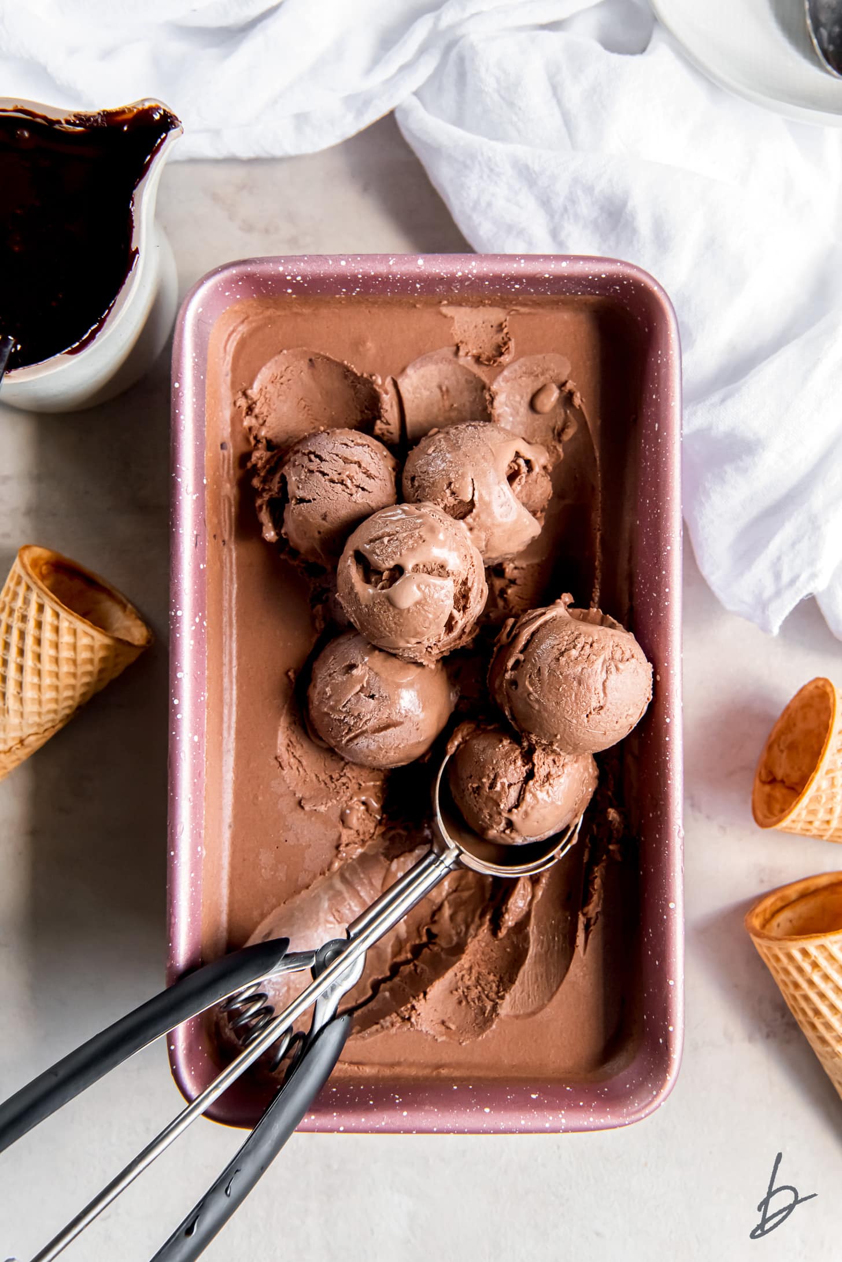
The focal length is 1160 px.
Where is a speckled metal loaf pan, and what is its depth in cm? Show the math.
Location: (647, 760)
Edge pixels: (426, 255), (471, 1126)
Apparent size = √((471 − 426)² + (1126 − 255)²) = 872 px
Actual size ≈ 24.9 cm
Distance from the camera = focal length × actual size ÷ apparent size = 1160 × 24.9 ÷ 872 = 33.1 cm
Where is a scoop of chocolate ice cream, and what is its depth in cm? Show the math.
Location: (570, 678)
Edge pixels: (497, 644), (644, 710)
Apparent size = √((644 − 497)² + (710 − 644)²) = 161 px
Actual size ≈ 4.4 cm
Distance from the camera = focal length × actual size ÷ apparent size = 1160 × 4.4 ÷ 161 = 31.7 cm
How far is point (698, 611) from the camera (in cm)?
39.4
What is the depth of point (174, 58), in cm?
38.3
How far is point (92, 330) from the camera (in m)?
0.335
